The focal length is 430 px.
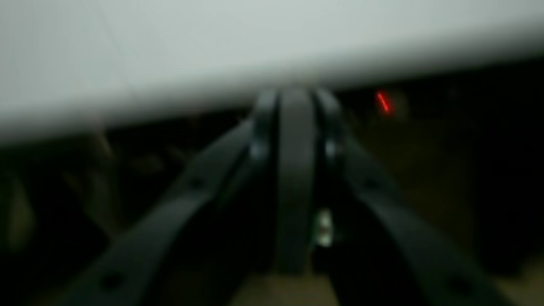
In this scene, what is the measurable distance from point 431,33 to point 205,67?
7.3 cm

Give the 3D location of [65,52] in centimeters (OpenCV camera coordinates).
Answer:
(-7.5, -3.7, 16.0)

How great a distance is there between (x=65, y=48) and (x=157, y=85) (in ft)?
0.126

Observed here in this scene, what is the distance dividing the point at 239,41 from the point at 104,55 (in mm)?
51

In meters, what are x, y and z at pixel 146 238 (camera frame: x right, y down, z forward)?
(-0.021, 0.014, 0.073)

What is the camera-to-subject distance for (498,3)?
120mm

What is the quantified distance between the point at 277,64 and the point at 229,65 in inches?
0.66

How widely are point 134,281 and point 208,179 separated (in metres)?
0.027

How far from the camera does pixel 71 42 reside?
0.520 ft

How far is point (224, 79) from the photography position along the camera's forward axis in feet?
0.478

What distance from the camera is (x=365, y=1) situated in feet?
0.421

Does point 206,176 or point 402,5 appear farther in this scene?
point 402,5

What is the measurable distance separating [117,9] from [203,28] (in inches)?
1.28

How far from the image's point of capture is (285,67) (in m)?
0.139

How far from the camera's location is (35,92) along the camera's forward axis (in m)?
0.168

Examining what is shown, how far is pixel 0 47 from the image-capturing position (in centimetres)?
16.8

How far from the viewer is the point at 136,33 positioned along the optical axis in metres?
0.151

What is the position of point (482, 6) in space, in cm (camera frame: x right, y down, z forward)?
(6.0, -4.2, 12.1)

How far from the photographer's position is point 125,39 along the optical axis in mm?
153
